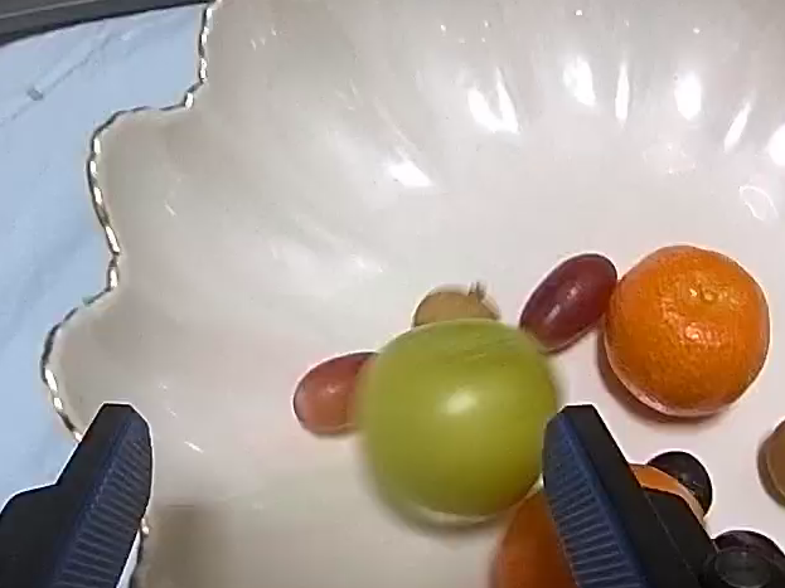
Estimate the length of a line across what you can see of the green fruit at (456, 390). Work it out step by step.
True size: about 4.5 cm
Endpoints: (456, 320), (456, 516)
Size in the image = 516 - 320 = 196 px
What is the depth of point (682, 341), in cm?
17.9
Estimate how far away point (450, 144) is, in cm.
25.8
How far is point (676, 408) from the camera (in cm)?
18.5
